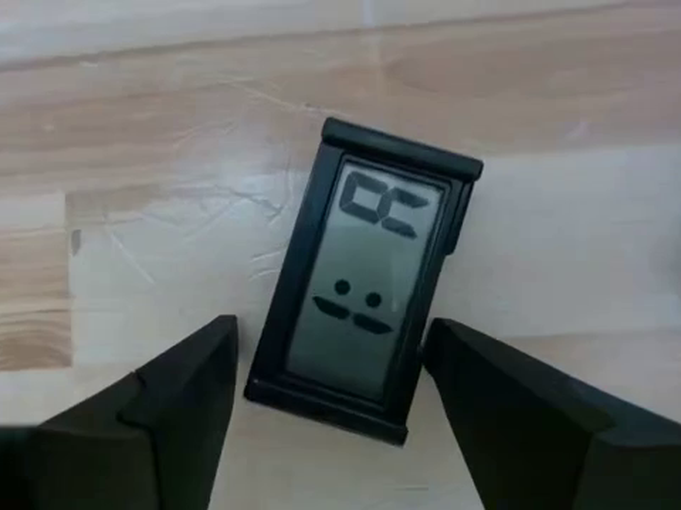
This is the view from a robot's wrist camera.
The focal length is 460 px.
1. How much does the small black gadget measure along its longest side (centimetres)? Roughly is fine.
6
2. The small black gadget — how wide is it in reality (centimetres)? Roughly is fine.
3
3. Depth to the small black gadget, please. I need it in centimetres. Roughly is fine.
10
